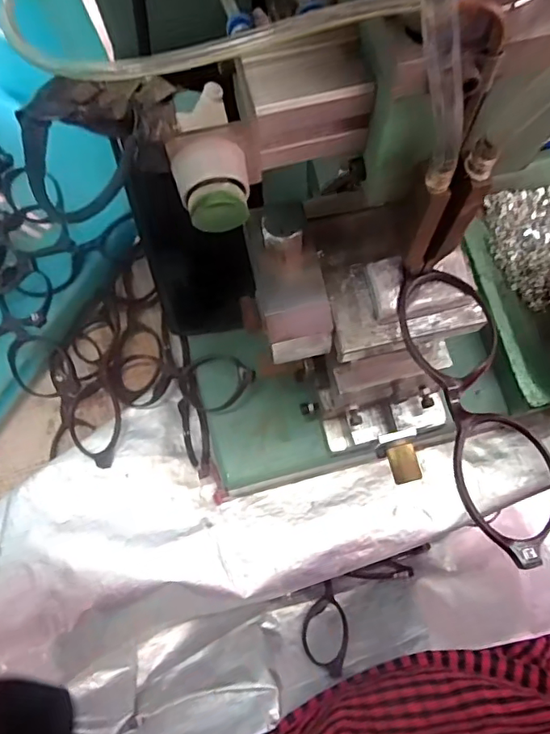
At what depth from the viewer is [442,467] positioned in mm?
436

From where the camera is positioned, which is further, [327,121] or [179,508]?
[179,508]

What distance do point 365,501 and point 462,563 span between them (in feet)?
0.577

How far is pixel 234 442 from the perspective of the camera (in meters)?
0.397

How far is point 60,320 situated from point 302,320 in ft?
0.878

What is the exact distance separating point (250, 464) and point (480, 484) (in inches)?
7.63

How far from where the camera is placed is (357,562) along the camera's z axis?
412 mm

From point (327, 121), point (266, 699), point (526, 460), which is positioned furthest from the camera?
point (526, 460)

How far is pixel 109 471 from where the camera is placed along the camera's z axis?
1.400ft

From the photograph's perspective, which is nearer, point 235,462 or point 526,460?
point 235,462

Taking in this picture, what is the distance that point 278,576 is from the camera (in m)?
0.407

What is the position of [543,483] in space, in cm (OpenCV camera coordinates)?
(22.9, 10.0, 43.4)

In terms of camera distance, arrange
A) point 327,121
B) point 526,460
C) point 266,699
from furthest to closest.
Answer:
1. point 526,460
2. point 266,699
3. point 327,121

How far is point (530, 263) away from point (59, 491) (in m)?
0.414

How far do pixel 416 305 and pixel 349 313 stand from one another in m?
0.033

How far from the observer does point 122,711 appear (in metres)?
0.415

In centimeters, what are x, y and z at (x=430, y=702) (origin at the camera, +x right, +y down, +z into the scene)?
(9.8, 21.3, 31.3)

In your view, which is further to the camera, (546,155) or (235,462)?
(546,155)

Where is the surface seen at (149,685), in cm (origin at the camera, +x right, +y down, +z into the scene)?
(-10.9, 27.9, 44.9)

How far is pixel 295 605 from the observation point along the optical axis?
0.471 m

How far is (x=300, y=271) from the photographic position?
263mm

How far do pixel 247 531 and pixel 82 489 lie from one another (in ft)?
0.435

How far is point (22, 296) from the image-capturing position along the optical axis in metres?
0.471
